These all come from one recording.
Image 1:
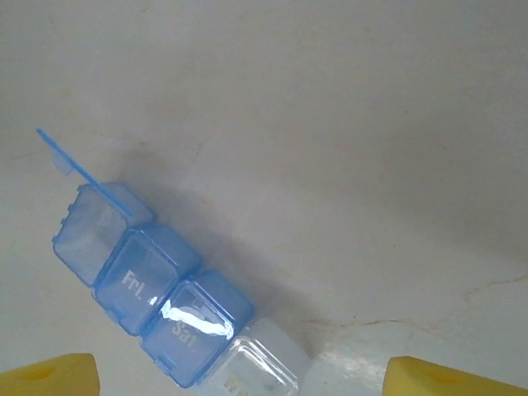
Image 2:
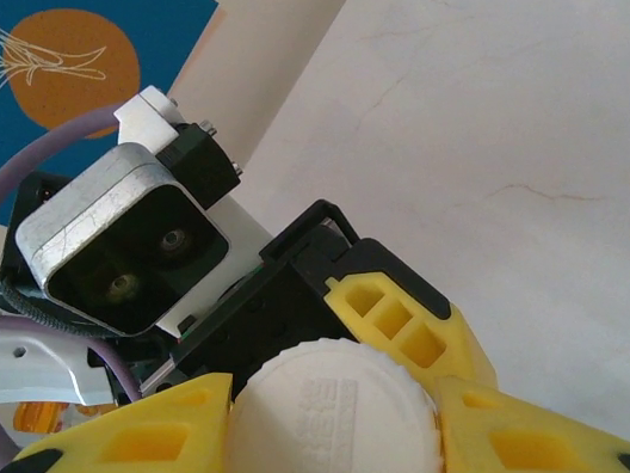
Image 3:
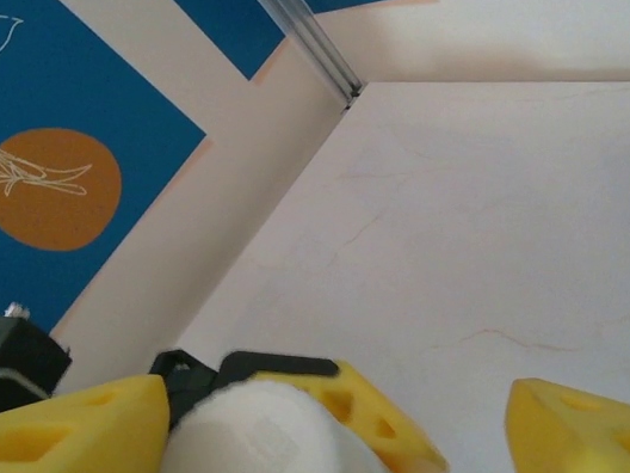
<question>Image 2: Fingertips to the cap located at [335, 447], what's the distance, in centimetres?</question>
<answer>1.6 cm away.</answer>
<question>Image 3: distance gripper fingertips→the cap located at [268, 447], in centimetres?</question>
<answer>Something like 1.8 cm.</answer>
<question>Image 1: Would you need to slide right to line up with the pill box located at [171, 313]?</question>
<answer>no</answer>
